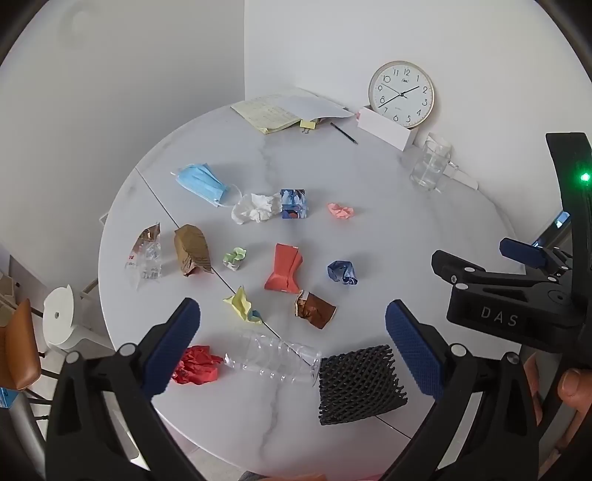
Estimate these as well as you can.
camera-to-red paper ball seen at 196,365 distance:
0.255 m.
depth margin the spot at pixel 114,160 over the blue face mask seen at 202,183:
0.348 m.
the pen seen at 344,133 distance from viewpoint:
0.683 m.
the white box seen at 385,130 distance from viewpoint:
0.658 m.
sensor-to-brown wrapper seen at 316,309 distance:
0.331 m.
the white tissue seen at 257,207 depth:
0.442 m.
